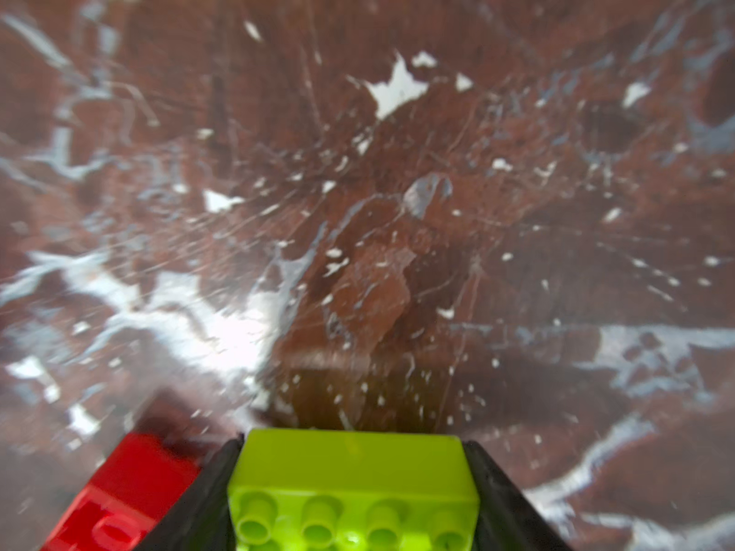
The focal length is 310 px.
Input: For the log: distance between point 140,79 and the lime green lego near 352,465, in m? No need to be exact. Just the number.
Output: 0.10
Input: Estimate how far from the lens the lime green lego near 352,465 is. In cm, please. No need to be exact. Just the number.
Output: 8
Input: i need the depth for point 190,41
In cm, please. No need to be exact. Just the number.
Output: 7
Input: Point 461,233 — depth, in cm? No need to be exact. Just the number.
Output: 8
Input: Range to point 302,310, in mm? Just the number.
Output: 89
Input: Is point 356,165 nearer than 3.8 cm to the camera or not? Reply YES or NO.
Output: NO
